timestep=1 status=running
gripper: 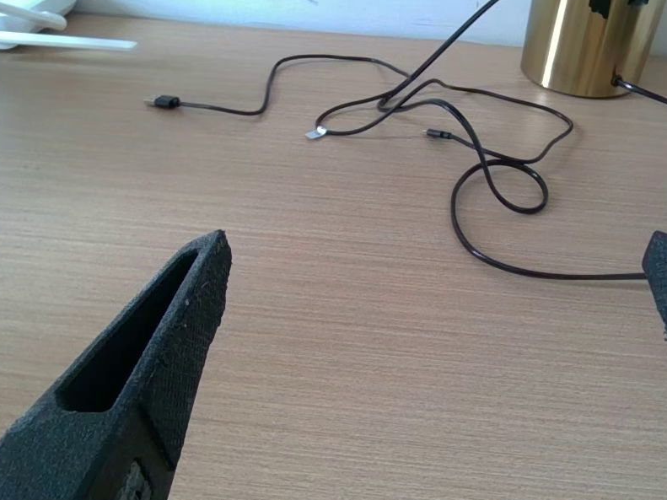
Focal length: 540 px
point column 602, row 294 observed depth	320 mm.
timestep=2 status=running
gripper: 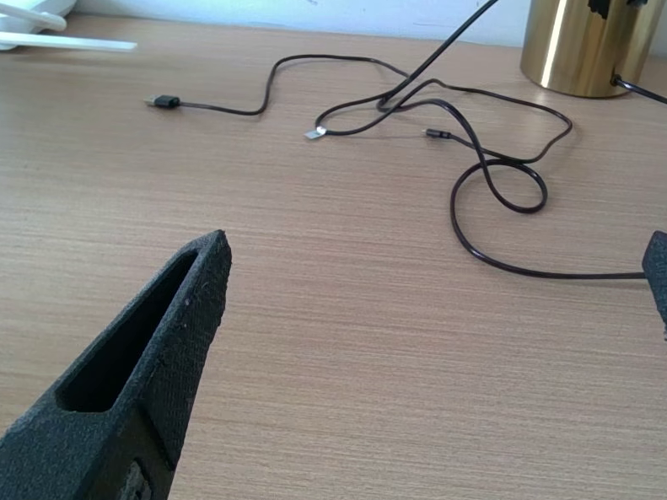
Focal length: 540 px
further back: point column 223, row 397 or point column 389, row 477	Point column 223, row 397.
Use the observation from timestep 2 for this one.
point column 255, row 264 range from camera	351 mm.
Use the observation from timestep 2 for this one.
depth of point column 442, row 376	281 mm.
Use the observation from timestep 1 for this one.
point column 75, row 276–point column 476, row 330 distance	245 mm.
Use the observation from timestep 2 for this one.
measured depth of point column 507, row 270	336 mm.
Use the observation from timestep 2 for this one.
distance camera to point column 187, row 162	443 mm.
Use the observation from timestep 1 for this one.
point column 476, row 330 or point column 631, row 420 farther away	Point column 476, row 330.
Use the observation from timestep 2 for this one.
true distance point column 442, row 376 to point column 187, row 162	270 mm.
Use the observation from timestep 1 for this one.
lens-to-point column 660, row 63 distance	557 mm.
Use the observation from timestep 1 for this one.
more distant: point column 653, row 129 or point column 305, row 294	Point column 653, row 129.
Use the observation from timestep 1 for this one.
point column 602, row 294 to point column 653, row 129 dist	231 mm.
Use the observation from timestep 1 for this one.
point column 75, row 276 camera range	352 mm.
